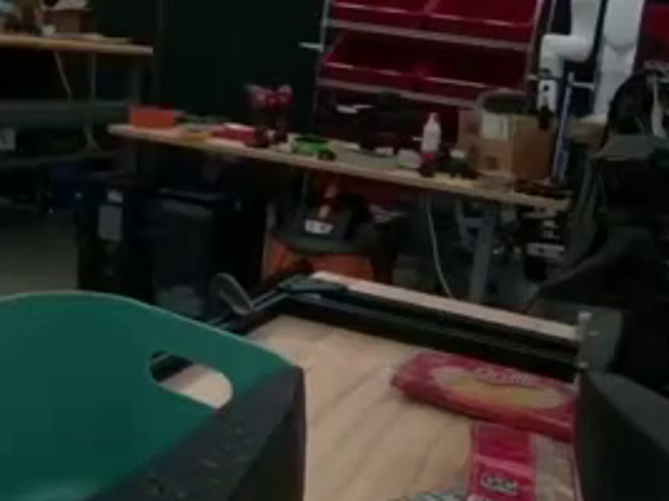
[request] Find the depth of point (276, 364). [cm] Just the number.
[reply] 40.6
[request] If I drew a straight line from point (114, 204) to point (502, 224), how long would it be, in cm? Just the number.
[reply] 159.7
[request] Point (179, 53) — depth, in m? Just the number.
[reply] 4.553
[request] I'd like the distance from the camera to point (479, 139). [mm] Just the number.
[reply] 3233
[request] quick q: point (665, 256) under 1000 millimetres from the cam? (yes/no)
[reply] Yes
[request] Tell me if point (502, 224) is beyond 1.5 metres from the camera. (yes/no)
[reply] Yes
